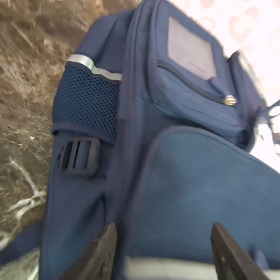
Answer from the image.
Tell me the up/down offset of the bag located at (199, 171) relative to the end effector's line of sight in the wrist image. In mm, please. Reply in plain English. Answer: That's 5 millimetres up, gripper frame.
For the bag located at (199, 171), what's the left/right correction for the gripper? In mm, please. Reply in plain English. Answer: Should be 33 millimetres right.
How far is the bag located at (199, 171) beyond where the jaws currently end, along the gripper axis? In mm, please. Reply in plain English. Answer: 49 millimetres more.
